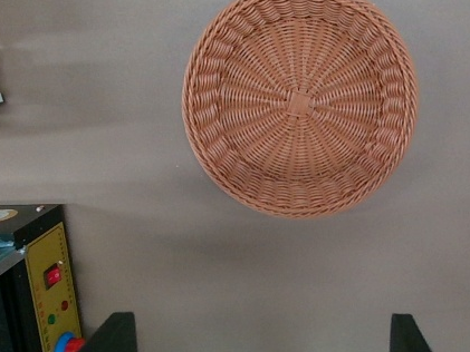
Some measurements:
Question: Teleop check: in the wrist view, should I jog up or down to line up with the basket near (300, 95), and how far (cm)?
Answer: 9.7 centimeters up

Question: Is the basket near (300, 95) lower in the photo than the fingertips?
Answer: No

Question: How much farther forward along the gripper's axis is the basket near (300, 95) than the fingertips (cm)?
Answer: Approx. 43.0 centimeters

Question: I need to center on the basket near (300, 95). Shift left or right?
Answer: Right

